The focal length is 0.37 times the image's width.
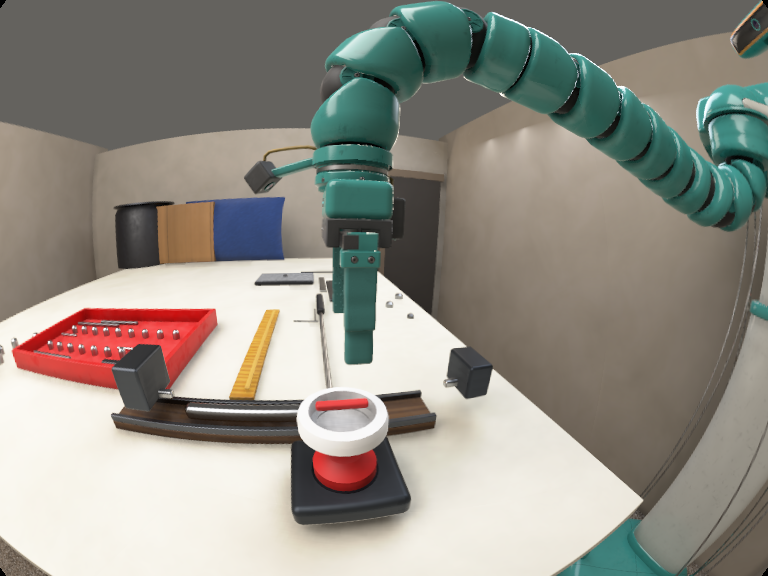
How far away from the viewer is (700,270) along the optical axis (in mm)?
574

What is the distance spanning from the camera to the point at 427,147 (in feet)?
8.217

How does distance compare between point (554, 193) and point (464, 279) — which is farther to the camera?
point (464, 279)

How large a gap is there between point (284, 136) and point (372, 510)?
8.667 feet

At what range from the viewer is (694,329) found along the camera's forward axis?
596 millimetres

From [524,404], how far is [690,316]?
882mm

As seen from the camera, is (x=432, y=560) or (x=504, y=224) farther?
(x=504, y=224)

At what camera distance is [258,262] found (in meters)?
1.991

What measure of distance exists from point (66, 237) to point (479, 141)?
380.1 centimetres

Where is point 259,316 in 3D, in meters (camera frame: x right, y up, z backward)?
(-0.420, -0.096, -0.902)

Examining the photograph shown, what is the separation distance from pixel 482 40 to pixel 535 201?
5.160 ft

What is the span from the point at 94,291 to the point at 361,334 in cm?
177.6

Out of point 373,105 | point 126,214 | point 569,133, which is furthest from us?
point 126,214

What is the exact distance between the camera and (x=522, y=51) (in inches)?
6.98

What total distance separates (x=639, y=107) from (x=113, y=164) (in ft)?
11.539

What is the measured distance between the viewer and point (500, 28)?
168mm

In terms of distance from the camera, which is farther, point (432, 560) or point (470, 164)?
point (470, 164)

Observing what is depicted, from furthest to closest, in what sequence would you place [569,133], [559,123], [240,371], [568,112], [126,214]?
[126,214]
[569,133]
[240,371]
[559,123]
[568,112]

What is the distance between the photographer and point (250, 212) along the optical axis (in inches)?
76.26

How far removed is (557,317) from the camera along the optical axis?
136.7 centimetres

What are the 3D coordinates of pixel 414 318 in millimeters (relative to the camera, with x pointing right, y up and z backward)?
(104, -104, -967)

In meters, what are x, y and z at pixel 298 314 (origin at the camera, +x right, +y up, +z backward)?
(-0.293, -0.091, -0.948)

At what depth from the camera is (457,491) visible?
299mm
